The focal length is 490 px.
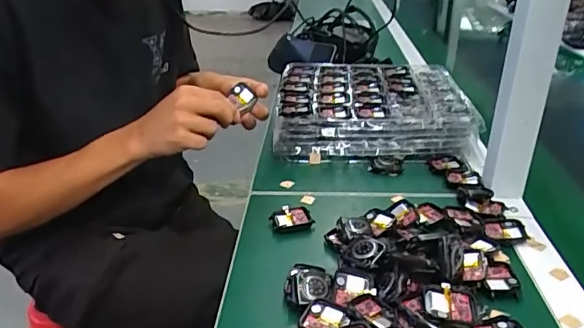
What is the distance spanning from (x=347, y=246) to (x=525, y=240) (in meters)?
0.194

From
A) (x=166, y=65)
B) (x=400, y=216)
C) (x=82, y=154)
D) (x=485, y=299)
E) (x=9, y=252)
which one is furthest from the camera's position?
(x=166, y=65)

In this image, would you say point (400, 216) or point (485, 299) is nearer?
point (485, 299)

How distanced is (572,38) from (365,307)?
1.255m

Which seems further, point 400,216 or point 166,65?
point 166,65

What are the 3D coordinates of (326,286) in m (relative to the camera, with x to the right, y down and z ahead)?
(0.032, 0.113, 0.449)

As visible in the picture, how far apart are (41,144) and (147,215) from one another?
225 millimetres

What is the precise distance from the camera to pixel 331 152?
27.46 inches

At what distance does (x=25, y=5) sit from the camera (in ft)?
2.015

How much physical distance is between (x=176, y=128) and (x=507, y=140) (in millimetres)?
402

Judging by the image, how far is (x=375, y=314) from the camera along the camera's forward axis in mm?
415

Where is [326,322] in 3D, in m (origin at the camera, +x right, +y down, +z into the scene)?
(0.029, 0.134, 0.411)

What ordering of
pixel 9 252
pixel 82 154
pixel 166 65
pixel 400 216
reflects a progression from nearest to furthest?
pixel 400 216 → pixel 82 154 → pixel 9 252 → pixel 166 65

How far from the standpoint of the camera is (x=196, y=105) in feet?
2.017

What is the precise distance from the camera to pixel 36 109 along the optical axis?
59.8 cm

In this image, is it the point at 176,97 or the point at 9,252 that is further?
the point at 9,252

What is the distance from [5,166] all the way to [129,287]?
0.220 metres

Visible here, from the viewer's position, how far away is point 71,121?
0.623 metres

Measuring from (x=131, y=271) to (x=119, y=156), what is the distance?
0.160 m

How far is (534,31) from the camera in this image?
1.644 feet

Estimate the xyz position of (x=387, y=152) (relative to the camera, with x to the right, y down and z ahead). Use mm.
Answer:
(136, -17, 690)

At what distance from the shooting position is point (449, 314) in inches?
15.57

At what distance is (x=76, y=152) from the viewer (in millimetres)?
638
